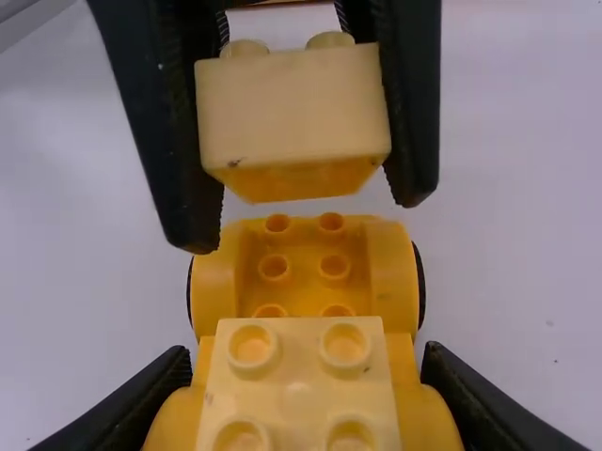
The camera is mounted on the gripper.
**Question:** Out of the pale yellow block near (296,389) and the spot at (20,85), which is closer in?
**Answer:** the pale yellow block near (296,389)

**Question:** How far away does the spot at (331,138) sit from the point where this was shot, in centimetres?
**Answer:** 6.2 cm

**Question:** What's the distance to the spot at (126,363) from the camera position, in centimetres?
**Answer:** 11.0 cm

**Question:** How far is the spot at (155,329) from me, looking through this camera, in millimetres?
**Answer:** 117 mm

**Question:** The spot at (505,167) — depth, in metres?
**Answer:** 0.159 m

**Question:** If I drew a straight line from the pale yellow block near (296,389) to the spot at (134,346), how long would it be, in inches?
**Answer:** 2.9 in

